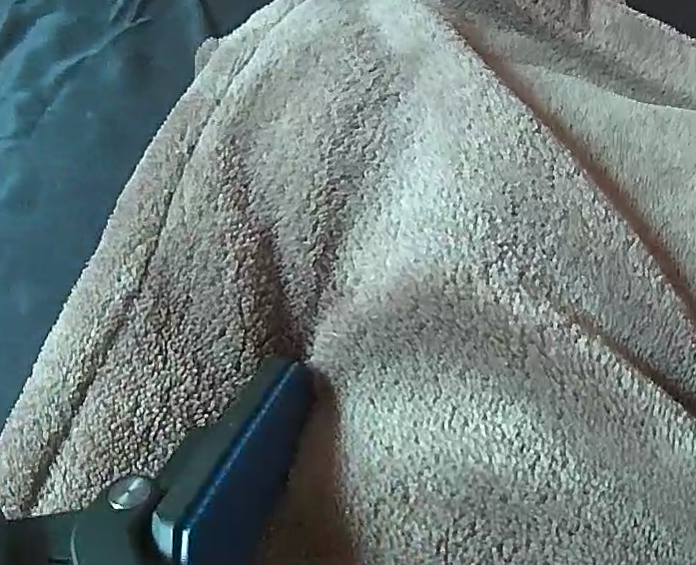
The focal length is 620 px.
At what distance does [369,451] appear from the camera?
110 millimetres

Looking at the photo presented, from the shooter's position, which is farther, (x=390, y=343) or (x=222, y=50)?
(x=222, y=50)

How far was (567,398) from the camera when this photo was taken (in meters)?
0.109

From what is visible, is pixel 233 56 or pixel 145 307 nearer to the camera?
pixel 145 307

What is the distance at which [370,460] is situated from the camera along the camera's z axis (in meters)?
0.109

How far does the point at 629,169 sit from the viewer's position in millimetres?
144

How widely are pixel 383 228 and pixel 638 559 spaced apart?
0.083m

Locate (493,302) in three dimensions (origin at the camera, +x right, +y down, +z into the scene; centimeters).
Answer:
(2.8, 0.4, 11.7)

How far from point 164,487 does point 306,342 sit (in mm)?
49

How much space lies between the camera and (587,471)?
0.102m

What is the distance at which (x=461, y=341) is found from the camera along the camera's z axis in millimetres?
116

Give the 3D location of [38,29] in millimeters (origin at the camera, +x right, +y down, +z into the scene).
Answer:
(-142, -98, 228)

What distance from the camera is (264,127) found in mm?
143

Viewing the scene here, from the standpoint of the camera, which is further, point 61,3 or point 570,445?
point 61,3

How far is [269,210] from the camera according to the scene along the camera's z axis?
134 millimetres

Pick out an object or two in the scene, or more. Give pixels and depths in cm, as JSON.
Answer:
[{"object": "fuzzy beige fleece garment", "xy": [517, 194], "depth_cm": 12.7}]

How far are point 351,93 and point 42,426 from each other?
0.105m

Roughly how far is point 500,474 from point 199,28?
0.205 m
